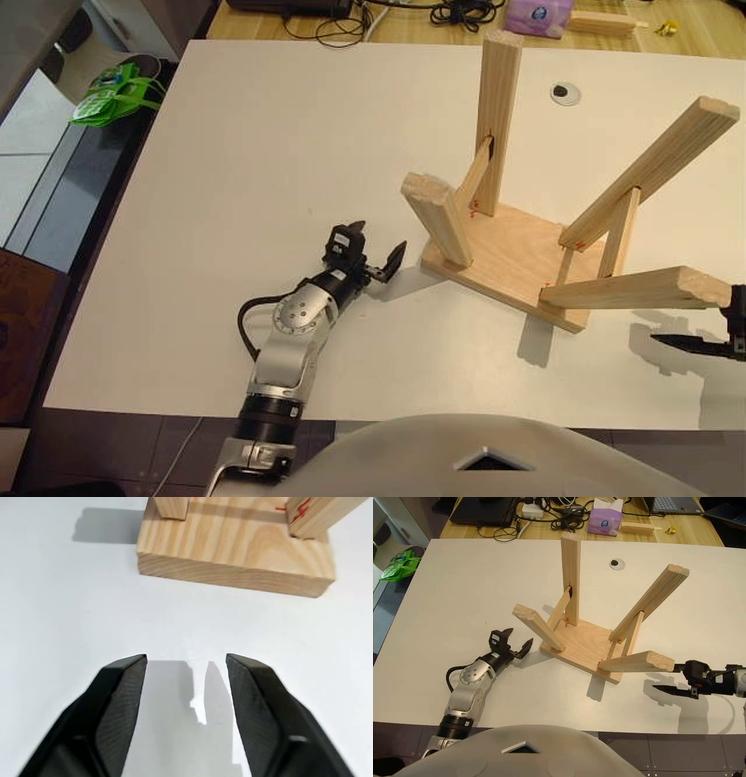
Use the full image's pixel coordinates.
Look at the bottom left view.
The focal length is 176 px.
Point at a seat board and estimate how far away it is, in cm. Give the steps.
Pixel: (233, 562)
Opposite edges: (141, 526), (331, 551)
Size in the image = √((331 − 141)² + (551 − 526)²) = 192 px
Real size ≈ 15.1 cm
Distance = focal length × real size / size in the image = 176 × 15.1 / 192 = 13.8 cm
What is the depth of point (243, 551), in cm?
13.7
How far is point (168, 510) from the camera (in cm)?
13.4
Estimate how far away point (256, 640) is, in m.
0.137
